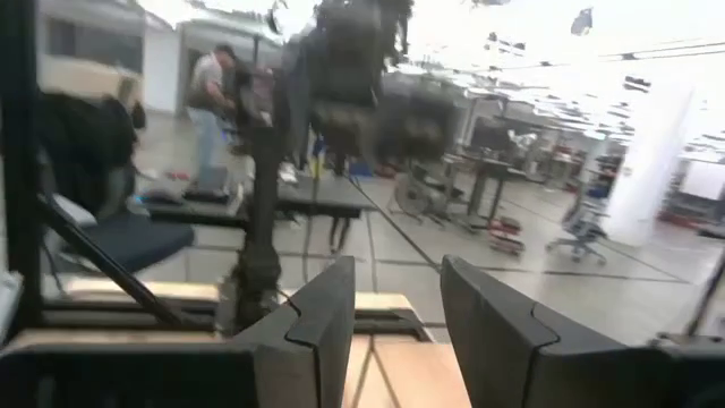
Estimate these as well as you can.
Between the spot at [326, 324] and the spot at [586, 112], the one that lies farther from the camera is the spot at [586, 112].
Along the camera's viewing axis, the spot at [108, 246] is 151.8 cm out.
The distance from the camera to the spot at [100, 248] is 61.4 cm.
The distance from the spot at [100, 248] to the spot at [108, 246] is 110.0 cm.
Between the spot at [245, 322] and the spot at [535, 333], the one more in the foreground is the spot at [535, 333].
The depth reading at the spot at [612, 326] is 290.2 cm.
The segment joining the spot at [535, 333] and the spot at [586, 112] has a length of 573.6 cm.
